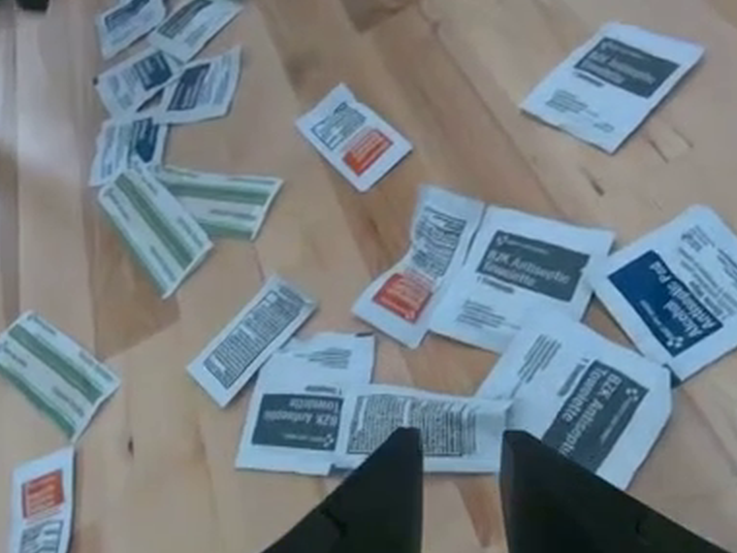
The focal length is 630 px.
To set a cup at the far right of the pair in the image, next to which object should it go, the white packet at column 606, row 88 or the green-striped packet at column 41, row 361?
Answer:
the white packet
A tool is carried from the green-striped packet at column 41, row 361 straight over to the white packet at column 606, row 88. Does it head left or right in the picture?
Answer:
right
Treated as a south-up map, would the white packet at column 606, row 88 lie to the south of the green-striped packet at column 41, row 361?
Answer:
yes
